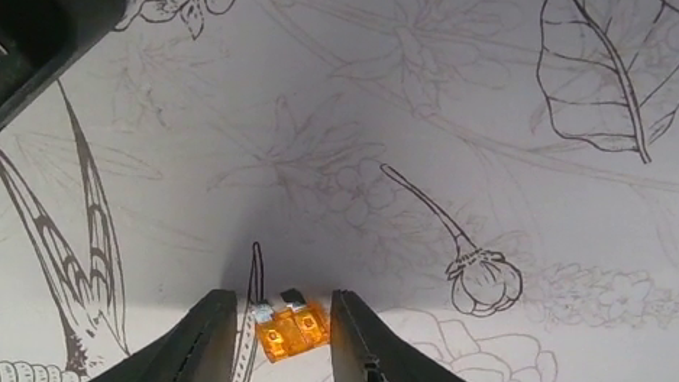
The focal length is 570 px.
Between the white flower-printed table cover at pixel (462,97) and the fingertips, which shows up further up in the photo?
The white flower-printed table cover at pixel (462,97) is further up in the photo.
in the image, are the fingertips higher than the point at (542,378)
Yes.
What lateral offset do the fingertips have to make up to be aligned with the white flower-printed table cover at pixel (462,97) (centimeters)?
To line the gripper up with the white flower-printed table cover at pixel (462,97), it needs to move 4.4 cm right.
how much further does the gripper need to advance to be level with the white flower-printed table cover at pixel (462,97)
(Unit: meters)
Measured along the approach axis, the fingertips are short of the white flower-printed table cover at pixel (462,97) by 0.023 m.
